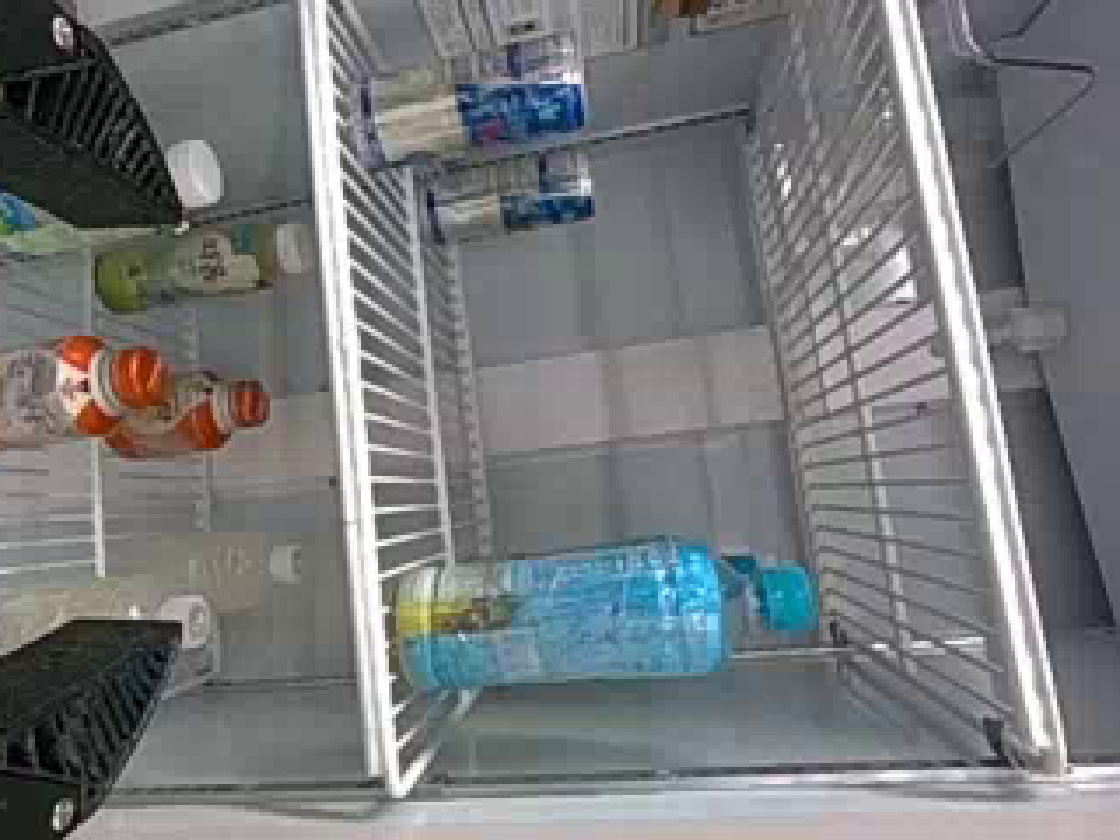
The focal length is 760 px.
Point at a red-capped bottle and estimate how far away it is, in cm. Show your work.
Position in the image: (215, 411)
Endpoints: (180, 380), (192, 452)
Size in the image = sqrt((192 - 180)^2 + (452 - 380)^2) = 73 px
Real size ≈ 5.8 cm
Distance = focal length * real size / size in the image = 760 * 5.8 / 73 = 60.4 cm
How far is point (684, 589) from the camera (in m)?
0.364
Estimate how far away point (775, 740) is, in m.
0.406
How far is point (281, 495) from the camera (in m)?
0.748
